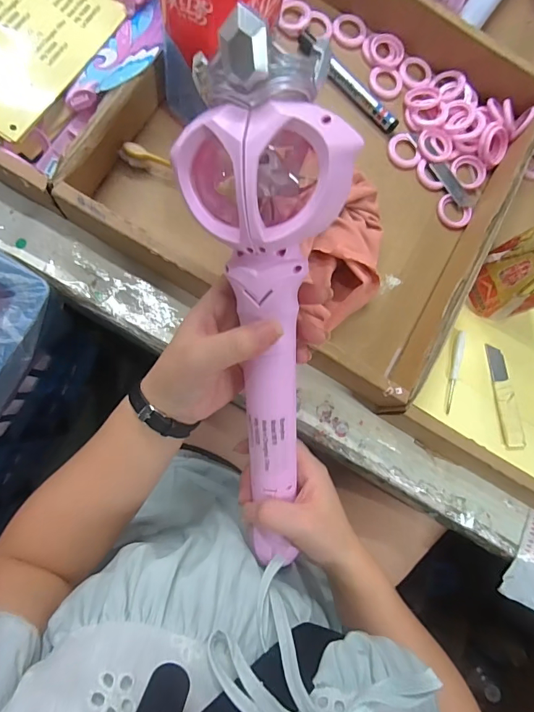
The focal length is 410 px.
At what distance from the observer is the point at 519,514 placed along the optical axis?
0.42 meters

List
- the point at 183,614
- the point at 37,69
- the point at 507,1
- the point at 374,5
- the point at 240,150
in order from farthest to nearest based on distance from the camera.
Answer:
the point at 507,1, the point at 374,5, the point at 37,69, the point at 183,614, the point at 240,150

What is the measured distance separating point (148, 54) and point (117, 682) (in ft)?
1.49

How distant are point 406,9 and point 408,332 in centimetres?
33.3

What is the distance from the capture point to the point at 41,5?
36.3 centimetres

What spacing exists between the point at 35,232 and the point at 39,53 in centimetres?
14.7

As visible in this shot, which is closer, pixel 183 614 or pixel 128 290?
pixel 183 614

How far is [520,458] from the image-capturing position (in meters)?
0.41

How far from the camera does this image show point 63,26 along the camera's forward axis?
367mm

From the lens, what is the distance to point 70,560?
0.30 metres

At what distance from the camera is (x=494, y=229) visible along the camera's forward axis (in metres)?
0.40

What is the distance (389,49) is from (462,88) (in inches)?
3.55

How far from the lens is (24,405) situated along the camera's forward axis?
488mm

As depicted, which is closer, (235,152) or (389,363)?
(235,152)

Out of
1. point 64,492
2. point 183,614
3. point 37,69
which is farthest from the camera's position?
point 37,69

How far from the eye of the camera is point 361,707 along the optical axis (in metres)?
0.19

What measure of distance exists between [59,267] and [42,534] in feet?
0.75

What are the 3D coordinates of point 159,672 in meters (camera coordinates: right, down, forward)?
(-0.049, 0.145, 0.183)

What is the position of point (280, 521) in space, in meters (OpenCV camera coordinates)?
(0.010, 0.125, 0.307)

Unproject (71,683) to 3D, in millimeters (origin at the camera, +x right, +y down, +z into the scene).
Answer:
(-90, 150, 181)

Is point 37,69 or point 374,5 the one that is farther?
point 374,5

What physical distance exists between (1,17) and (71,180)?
15.1 cm

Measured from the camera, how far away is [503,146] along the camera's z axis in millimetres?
464
